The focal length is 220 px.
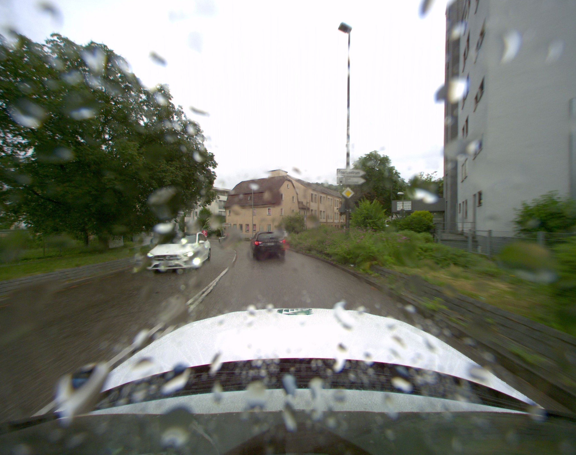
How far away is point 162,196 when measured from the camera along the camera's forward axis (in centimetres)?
2183

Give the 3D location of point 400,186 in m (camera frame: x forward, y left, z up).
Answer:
(39.28, -20.62, 7.42)

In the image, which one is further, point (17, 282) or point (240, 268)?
point (240, 268)

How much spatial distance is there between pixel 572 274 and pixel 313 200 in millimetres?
49821

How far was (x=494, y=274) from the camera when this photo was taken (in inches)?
187

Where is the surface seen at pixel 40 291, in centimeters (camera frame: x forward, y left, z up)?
(555, 620, -157)

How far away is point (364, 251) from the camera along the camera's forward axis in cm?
678

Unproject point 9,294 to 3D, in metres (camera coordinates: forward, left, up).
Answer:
(5.08, 6.37, -1.50)

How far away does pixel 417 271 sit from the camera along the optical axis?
482 cm

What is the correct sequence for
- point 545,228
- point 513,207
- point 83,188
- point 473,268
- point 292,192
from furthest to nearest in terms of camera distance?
point 292,192 > point 83,188 > point 513,207 > point 545,228 > point 473,268

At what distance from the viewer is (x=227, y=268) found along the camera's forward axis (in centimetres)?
867

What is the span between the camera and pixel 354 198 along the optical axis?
26.5 meters

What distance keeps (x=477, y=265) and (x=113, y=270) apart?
11638 millimetres

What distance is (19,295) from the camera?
512 centimetres

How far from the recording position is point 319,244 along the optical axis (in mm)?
10892

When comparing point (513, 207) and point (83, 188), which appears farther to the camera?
point (83, 188)

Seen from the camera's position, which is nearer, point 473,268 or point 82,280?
point 473,268

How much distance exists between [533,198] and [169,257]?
1503 cm

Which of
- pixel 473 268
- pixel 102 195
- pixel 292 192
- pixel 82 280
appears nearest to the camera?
pixel 473 268

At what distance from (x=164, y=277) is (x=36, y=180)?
9597 millimetres

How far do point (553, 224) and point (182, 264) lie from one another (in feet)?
42.9

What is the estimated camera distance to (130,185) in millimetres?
12160

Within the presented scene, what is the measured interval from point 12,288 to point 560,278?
10.0m
